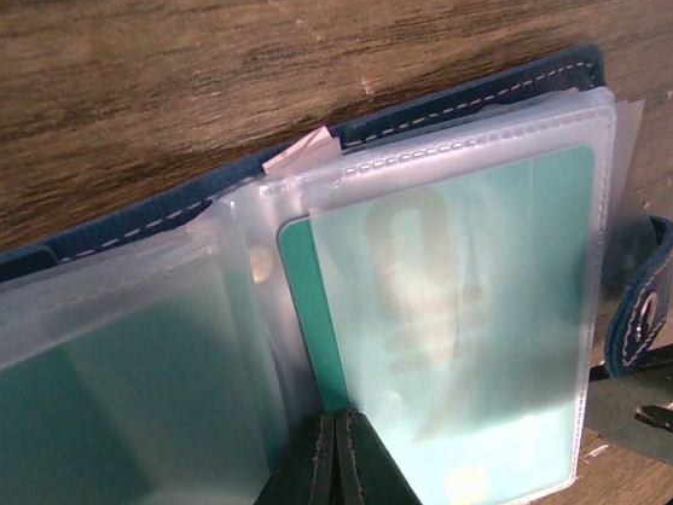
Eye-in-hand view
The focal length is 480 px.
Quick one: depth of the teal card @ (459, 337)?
Roughly 8.9 centimetres.
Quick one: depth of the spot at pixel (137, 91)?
Roughly 6.1 centimetres.
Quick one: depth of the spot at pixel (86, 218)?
Roughly 6.4 centimetres.
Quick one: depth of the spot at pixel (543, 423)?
Roughly 10.7 centimetres.
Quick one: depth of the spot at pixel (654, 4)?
Roughly 9.8 centimetres.
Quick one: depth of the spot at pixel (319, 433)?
Roughly 8.0 centimetres.
